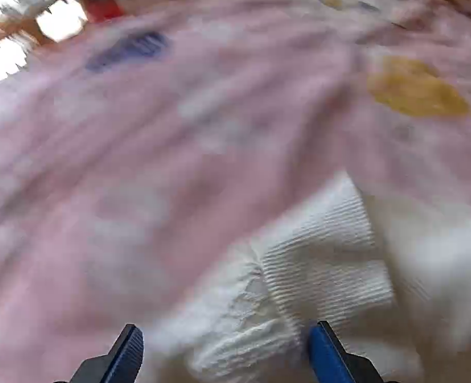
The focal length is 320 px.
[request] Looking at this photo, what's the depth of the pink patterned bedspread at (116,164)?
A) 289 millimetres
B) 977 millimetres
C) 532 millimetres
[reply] A
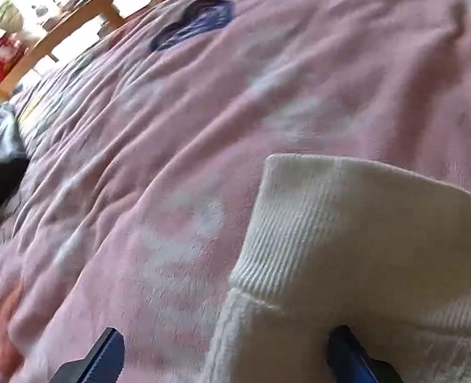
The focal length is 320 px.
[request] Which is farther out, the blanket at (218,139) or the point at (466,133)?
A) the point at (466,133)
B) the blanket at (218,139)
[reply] B
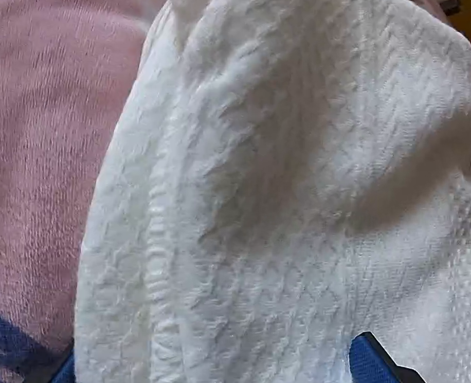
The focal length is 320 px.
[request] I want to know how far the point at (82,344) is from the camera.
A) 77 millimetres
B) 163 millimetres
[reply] A
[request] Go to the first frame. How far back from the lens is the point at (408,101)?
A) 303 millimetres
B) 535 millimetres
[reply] A
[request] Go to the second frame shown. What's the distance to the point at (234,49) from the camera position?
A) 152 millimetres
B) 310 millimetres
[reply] B
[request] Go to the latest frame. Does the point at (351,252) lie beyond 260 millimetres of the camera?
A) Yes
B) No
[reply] B
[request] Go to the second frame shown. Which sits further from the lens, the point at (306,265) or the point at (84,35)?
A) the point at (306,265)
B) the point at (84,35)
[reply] B
